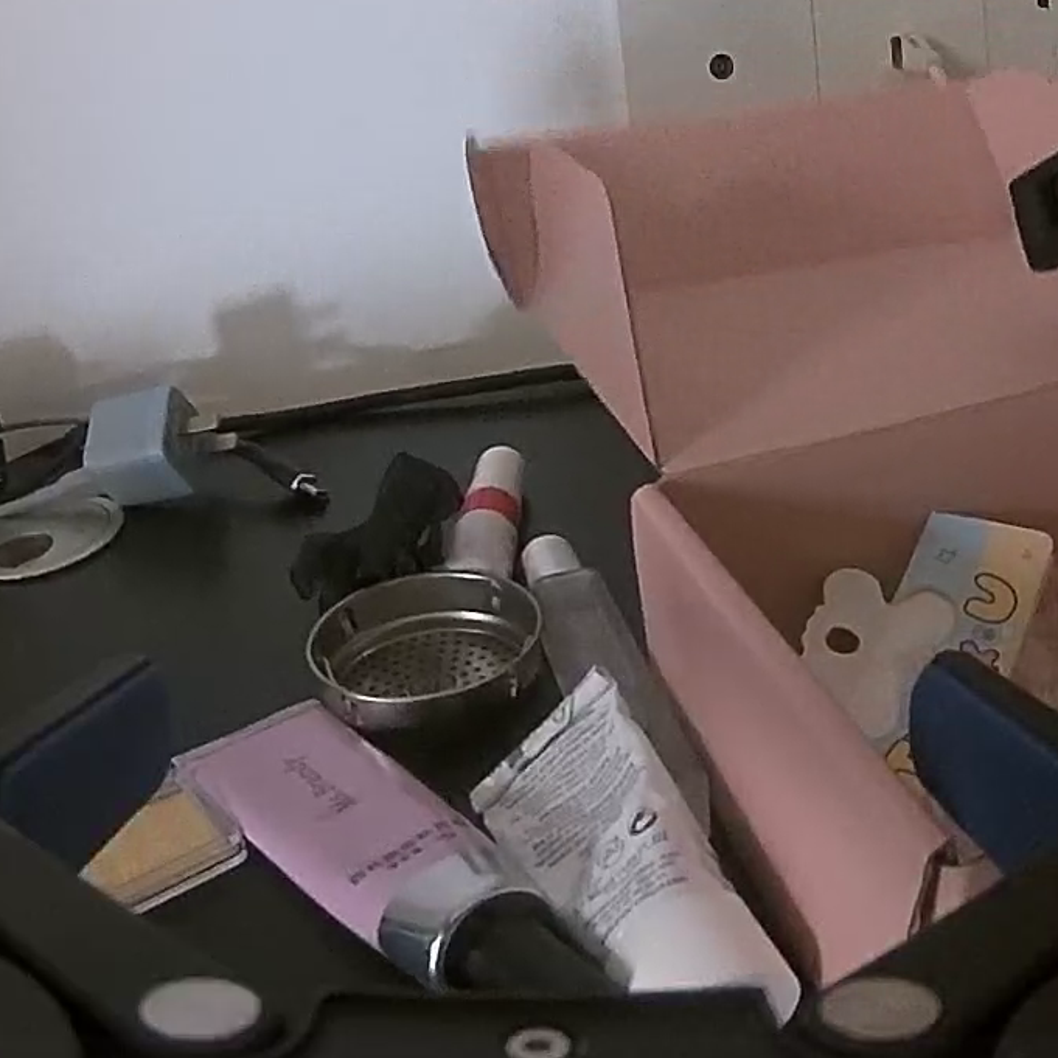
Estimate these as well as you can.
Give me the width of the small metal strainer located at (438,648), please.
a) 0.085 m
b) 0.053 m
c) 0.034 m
b) 0.053 m
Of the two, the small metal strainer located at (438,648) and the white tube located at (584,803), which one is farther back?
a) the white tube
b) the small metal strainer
b) the small metal strainer
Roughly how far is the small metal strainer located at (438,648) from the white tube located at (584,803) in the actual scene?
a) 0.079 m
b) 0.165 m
a) 0.079 m
